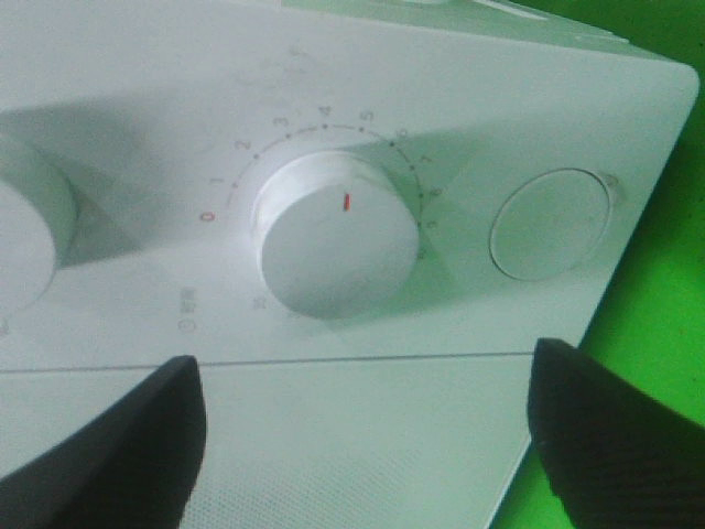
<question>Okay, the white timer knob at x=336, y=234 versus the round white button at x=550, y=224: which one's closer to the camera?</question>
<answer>Going with the white timer knob.</answer>
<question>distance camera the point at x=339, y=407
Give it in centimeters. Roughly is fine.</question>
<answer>Estimated at 17 centimeters.</answer>
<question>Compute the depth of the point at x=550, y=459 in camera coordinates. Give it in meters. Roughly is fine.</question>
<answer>0.10 meters or so.</answer>
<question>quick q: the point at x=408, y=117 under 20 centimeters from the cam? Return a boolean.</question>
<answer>true</answer>
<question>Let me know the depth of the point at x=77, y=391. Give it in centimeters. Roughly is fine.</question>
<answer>Estimated at 15 centimeters.</answer>
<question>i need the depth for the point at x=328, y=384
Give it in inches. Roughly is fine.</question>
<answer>Around 6 inches.</answer>
